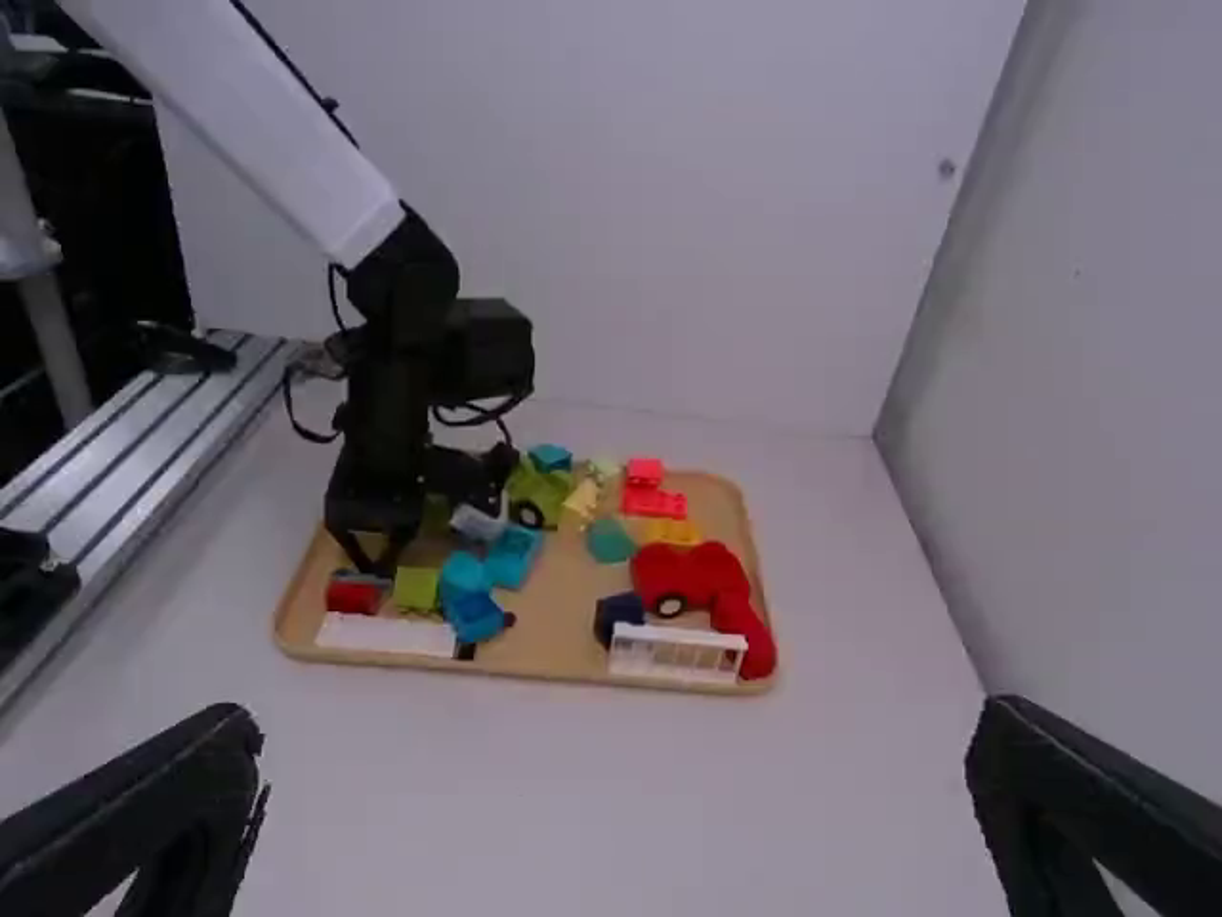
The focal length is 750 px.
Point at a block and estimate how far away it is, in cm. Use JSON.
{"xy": [608, 543], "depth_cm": 65.5}
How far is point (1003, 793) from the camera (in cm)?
8.7
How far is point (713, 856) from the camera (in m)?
0.452
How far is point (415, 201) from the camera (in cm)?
74.8
